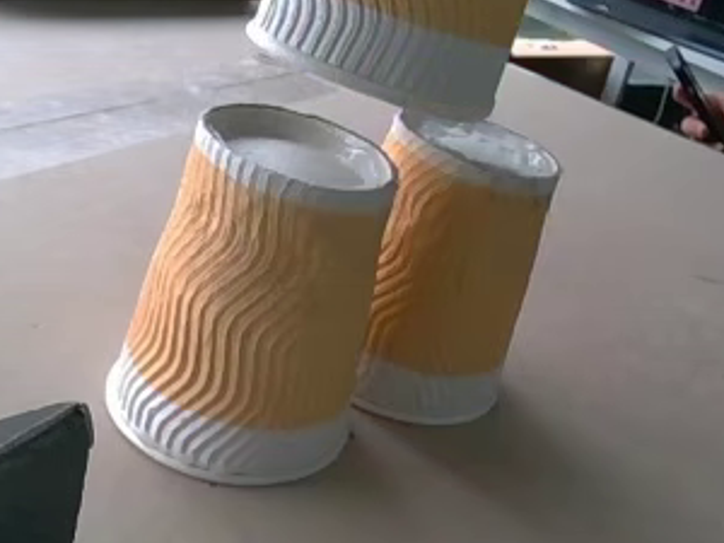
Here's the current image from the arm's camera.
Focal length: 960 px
Input: How far would I have to move to get from the point at (223, 167) to the point at (628, 380) in a straight line in centimeters? Return JSON.
Output: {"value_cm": 20.6}
Input: distance from camera to the point at (223, 167) in centimeters? Return JSON.
Output: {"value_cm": 23.0}
Input: For the point at (394, 469) and the point at (628, 380), which is farther from the camera? Return JSON.
Output: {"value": "point at (628, 380)"}
Input: If I'm looking through this camera, how far away is the point at (469, 136) in centimeters? Return JSON.
Output: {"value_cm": 30.1}
Input: Does the point at (471, 148) sit beyond the 13 centimeters mark from the camera? Return JSON.
Output: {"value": true}
Input: How far away does the point at (532, 184) sit from the point where this was shot in centimeters? Return JSON.
Output: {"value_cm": 28.5}
